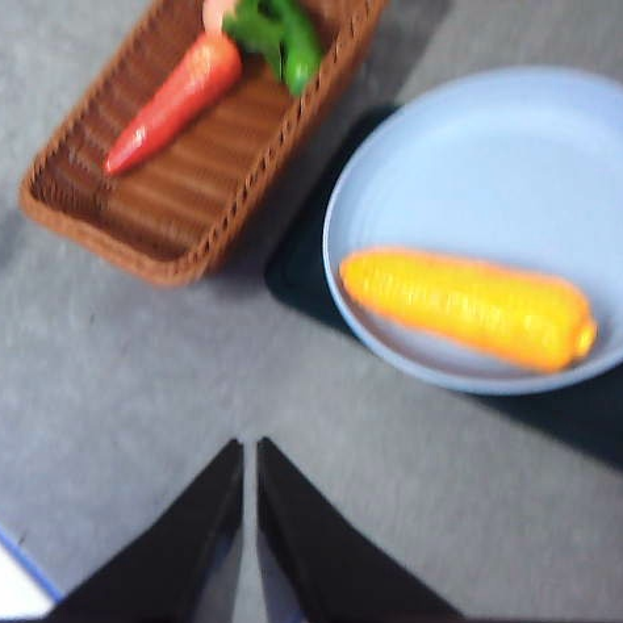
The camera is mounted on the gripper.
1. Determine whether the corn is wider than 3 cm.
yes
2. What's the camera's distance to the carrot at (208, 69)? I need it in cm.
45.4 cm
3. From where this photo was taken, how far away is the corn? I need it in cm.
28.7 cm
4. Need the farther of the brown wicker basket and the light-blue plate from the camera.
the brown wicker basket
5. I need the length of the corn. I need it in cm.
13.4 cm
